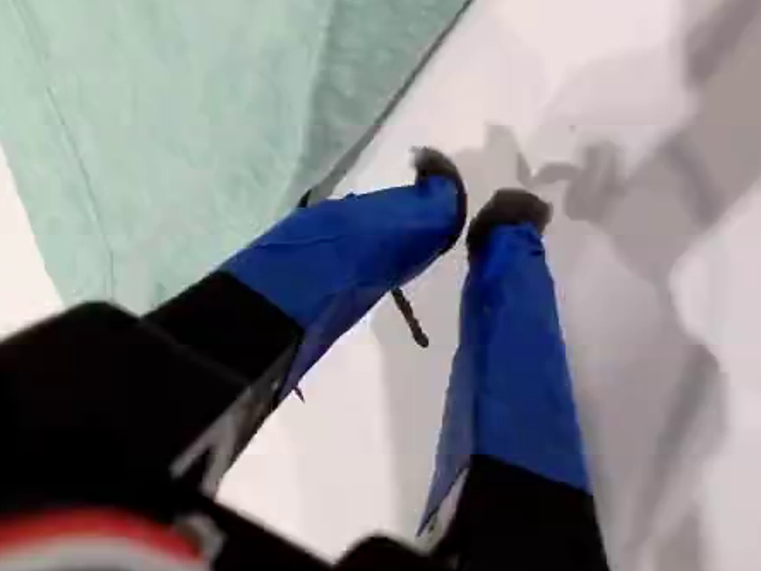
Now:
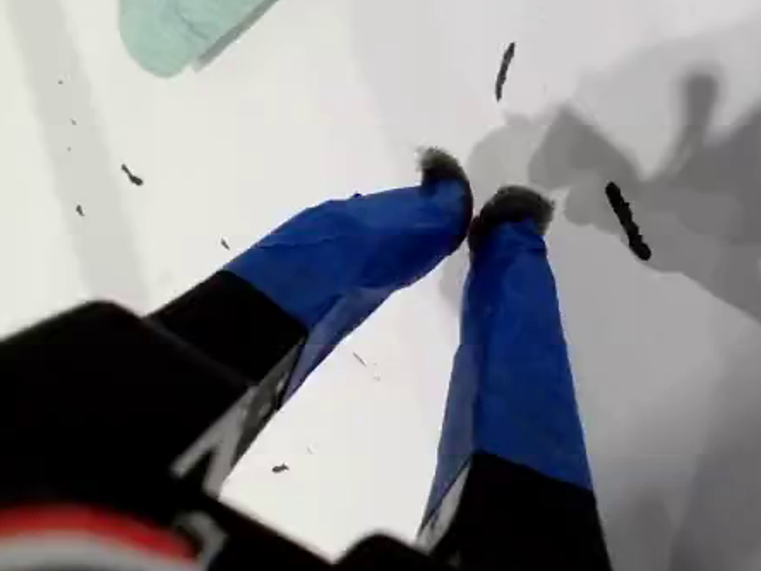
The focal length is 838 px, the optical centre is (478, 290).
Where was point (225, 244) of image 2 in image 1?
hidden
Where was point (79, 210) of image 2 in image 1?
out of view
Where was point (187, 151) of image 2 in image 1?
[36, 275]
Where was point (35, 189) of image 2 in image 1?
out of view
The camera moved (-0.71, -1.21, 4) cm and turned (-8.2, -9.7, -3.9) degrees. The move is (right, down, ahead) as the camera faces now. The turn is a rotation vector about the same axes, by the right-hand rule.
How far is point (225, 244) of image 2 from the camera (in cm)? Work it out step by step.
In image 1: hidden, so can't triangulate
Depth ≈ 23.8 cm
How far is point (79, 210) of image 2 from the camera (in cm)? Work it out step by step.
In image 1: out of view, so can't triangulate
Depth ≈ 27.2 cm
